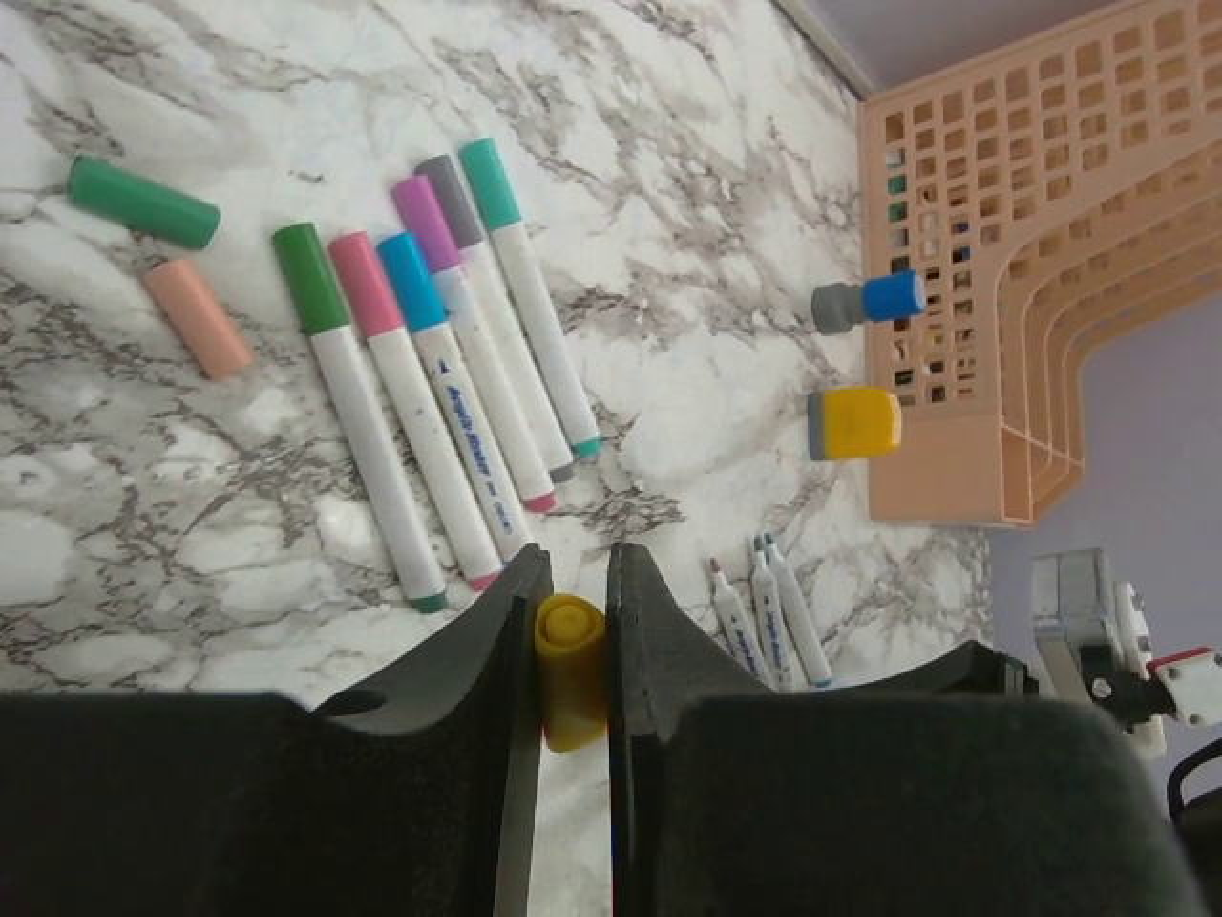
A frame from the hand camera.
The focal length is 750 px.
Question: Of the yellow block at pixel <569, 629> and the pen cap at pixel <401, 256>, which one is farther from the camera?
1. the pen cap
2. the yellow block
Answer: 1. the pen cap

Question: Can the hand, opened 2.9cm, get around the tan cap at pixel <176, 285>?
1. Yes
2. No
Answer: 1. Yes

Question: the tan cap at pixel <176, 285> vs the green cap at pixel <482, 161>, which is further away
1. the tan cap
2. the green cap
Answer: 2. the green cap

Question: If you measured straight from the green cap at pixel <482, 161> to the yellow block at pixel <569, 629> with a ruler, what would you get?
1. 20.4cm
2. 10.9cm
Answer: 1. 20.4cm

